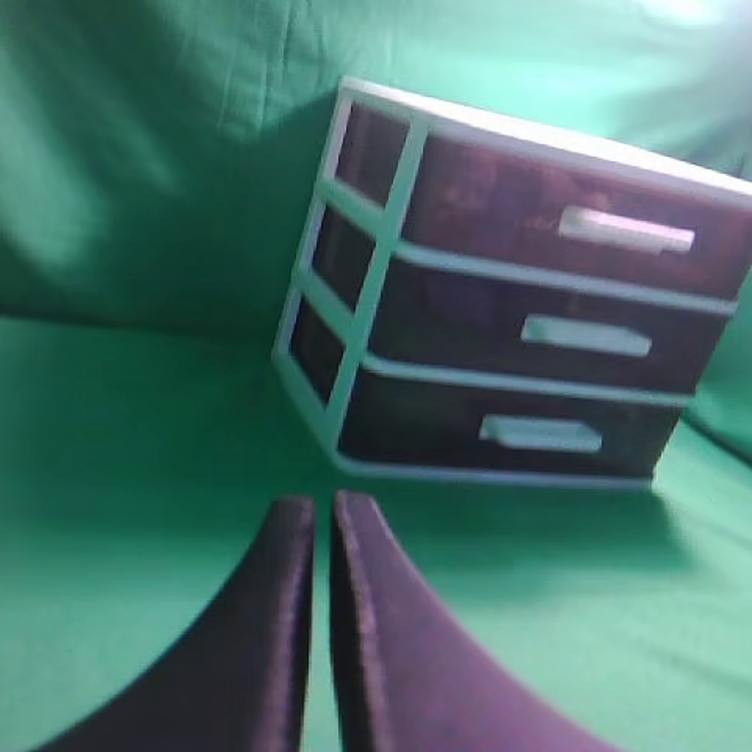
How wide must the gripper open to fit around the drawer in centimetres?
Approximately 7.8 cm.
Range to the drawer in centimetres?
Its depth is about 56.5 cm.
